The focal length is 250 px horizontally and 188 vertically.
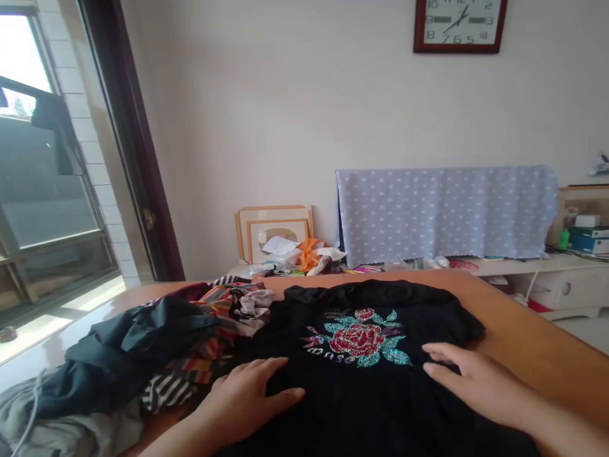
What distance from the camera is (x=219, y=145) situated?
4.715ft

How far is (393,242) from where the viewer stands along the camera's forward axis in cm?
145.8

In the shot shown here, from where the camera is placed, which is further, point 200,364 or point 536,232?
point 536,232

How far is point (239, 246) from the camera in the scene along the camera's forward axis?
5.717ft

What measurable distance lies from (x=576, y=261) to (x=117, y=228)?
9.034 ft

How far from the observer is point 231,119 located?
134.2cm

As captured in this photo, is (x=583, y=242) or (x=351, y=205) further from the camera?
(x=583, y=242)

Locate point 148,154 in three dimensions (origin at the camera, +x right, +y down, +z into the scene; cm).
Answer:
(-76.7, -49.2, 130.7)

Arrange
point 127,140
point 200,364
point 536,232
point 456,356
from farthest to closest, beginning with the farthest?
point 536,232 > point 127,140 > point 200,364 > point 456,356

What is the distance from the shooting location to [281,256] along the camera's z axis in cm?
149.8

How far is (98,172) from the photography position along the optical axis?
4.553ft

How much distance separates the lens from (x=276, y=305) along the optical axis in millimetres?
715

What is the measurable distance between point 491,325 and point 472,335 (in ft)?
0.218

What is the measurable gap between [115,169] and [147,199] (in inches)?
9.05

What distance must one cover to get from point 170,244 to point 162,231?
133mm

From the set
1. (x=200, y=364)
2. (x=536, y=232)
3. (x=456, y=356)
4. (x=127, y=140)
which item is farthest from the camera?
(x=536, y=232)

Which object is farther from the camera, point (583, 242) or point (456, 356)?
point (583, 242)

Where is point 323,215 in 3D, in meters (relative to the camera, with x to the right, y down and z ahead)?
(0.127, -0.108, 1.566)

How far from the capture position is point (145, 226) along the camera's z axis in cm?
138.6

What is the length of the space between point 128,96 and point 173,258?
3.746ft

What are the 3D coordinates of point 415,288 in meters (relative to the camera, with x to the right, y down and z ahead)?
(0.327, 0.233, 0.705)

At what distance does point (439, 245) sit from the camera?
1.481 metres

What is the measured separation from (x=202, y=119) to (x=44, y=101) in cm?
138.7
